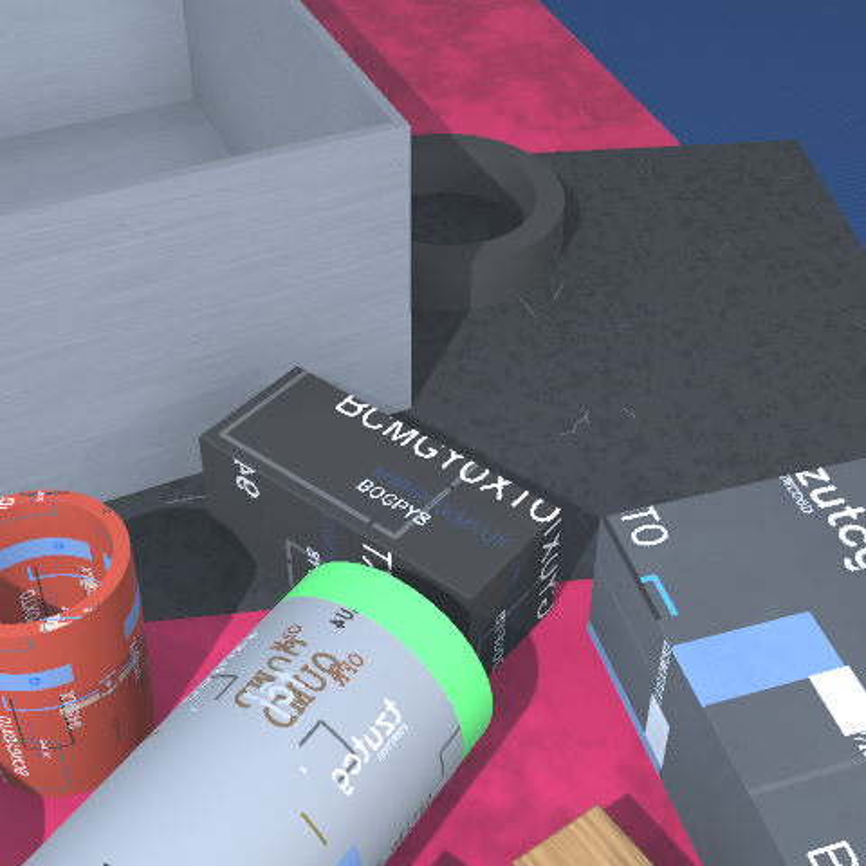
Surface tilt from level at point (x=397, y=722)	46 deg
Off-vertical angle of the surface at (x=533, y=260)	0 deg
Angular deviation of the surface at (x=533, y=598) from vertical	0 deg
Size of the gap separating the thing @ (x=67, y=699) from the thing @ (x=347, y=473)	0.05 metres
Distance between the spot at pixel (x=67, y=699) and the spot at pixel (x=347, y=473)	0.11 metres
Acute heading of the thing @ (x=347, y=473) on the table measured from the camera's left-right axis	39 deg
